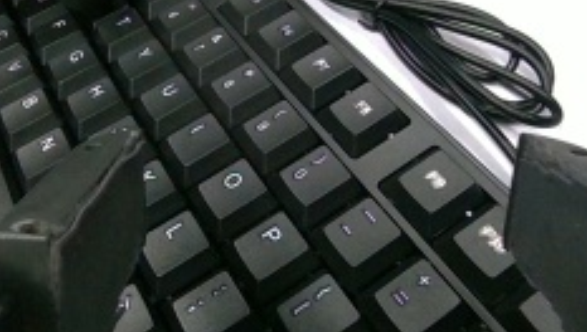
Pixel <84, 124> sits 15.7 centimeters from the camera.
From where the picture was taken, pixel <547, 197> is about 8.4 centimeters away.
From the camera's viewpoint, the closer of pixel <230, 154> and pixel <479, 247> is pixel <479, 247>.
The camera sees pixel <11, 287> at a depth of 6.2 centimeters.
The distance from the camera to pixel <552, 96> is 15.8 centimeters.
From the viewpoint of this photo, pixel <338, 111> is 14.7 centimeters away.
